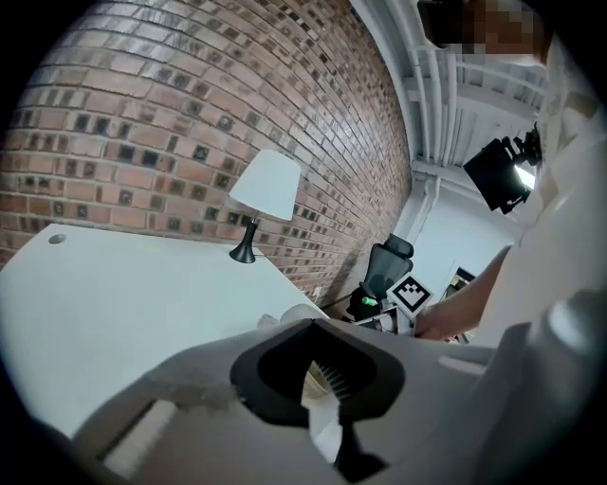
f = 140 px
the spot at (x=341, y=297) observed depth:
189 centimetres
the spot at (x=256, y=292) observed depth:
36 centimetres
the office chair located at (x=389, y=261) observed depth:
123 centimetres
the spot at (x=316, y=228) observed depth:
86 centimetres
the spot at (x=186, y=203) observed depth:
37 centimetres
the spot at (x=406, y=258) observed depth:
123 centimetres
